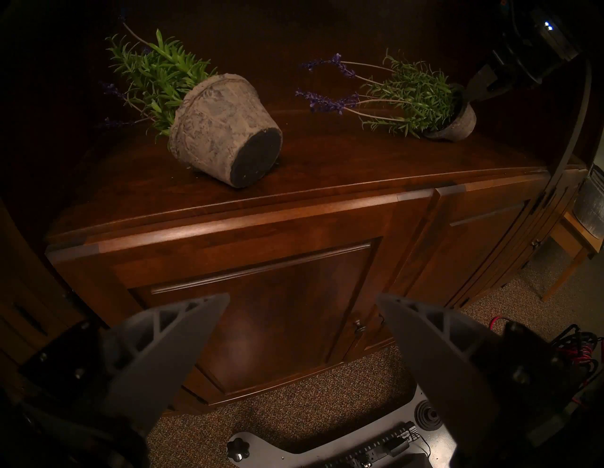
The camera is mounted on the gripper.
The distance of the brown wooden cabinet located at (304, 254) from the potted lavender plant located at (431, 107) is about 28.6 cm.
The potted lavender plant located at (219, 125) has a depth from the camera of 16.7 cm.
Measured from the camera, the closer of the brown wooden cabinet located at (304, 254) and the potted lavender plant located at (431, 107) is the brown wooden cabinet.
